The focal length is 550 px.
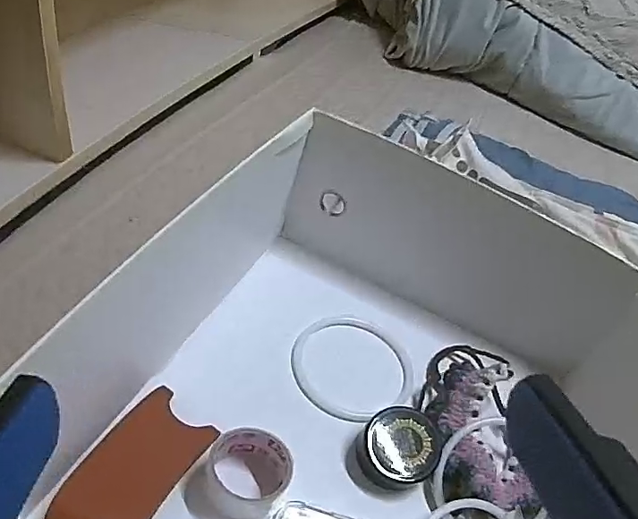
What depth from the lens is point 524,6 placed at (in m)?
0.709

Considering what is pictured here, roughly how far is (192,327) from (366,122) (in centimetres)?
38.3

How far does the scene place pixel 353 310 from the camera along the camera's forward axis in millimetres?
390

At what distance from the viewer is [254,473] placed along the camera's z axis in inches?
10.93

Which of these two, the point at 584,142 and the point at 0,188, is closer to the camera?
the point at 0,188

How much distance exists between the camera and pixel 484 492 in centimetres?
28.7

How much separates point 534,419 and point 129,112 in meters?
0.508

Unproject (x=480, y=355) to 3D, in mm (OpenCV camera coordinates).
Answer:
(113, 68, 372)

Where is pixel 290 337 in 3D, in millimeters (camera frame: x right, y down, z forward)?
(-18, 51, 359)

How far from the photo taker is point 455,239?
36.6 centimetres

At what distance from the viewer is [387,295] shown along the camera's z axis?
0.407 meters

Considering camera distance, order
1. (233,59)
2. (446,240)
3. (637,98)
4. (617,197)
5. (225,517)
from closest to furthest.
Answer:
1. (225,517)
2. (446,240)
3. (617,197)
4. (233,59)
5. (637,98)

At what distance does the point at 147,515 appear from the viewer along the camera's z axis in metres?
0.234

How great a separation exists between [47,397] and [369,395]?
0.861 ft

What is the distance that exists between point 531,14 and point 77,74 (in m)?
0.631

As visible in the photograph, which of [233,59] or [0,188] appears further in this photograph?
[233,59]

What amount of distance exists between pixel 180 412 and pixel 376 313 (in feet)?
0.526

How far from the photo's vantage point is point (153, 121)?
0.562 meters

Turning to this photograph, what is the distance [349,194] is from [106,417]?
0.719 feet

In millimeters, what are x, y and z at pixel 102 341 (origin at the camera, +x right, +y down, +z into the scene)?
(-93, 36, 224)

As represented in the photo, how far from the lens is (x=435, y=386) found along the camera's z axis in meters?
0.341

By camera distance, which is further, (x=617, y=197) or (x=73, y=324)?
(x=617, y=197)

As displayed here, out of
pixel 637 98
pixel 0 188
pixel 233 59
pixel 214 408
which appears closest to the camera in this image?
pixel 214 408
